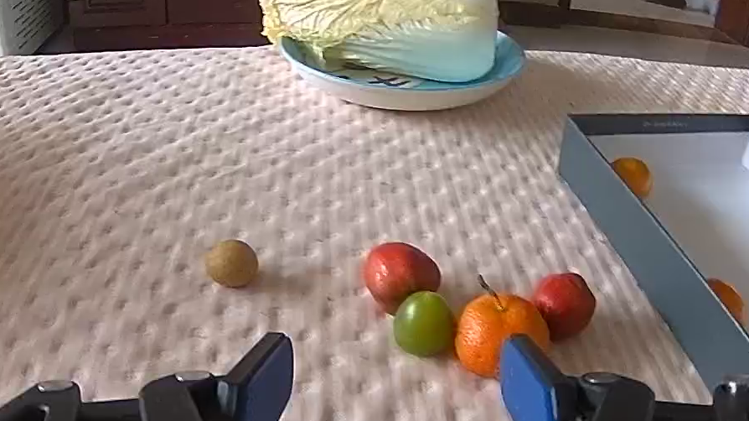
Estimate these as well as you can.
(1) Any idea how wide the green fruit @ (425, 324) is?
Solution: 2.6 cm.
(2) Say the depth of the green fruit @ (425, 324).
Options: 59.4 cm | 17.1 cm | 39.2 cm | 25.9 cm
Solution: 25.9 cm
